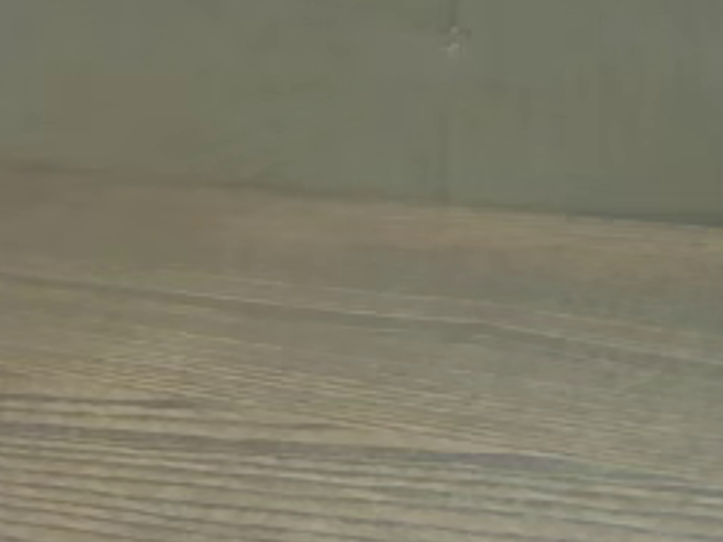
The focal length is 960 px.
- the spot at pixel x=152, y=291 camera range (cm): 55
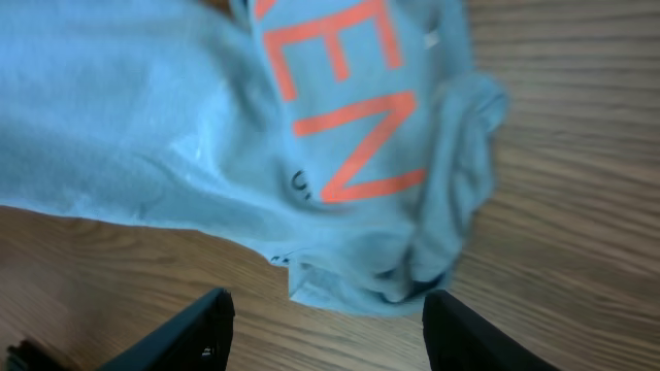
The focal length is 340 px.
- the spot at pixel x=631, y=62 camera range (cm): 17
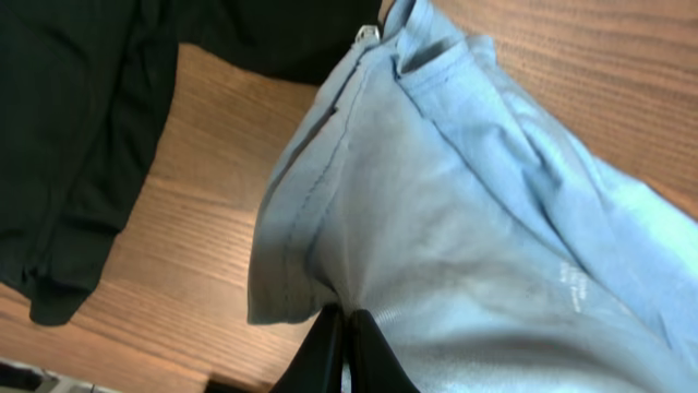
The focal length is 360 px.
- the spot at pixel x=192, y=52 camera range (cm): 27
